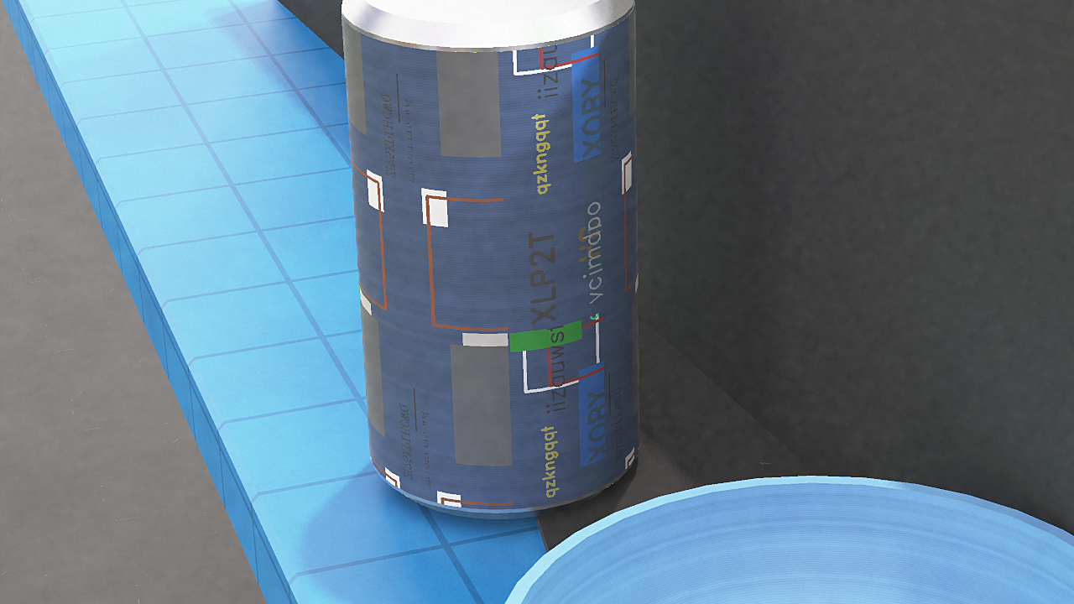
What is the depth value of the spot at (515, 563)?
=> 21.5 in
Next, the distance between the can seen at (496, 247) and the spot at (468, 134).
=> 1.1 in
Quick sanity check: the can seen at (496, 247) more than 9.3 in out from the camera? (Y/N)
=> Y
